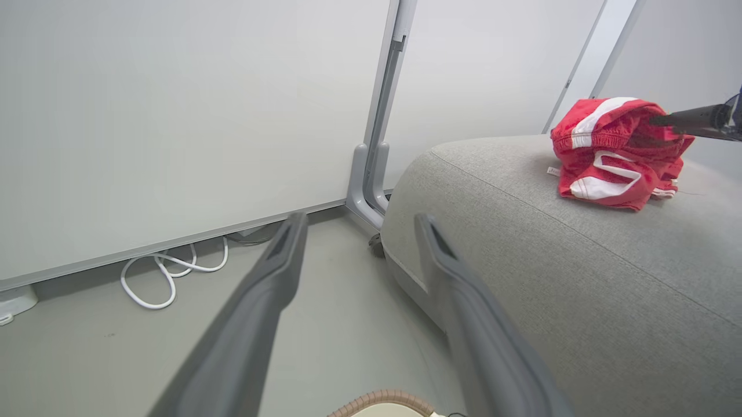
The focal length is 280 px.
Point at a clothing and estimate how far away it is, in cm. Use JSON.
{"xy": [619, 152], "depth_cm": 36.3}
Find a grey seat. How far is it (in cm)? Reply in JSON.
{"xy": [614, 281], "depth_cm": 29.2}
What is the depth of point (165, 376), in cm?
41.4
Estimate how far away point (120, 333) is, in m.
0.46
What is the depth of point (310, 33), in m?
0.52
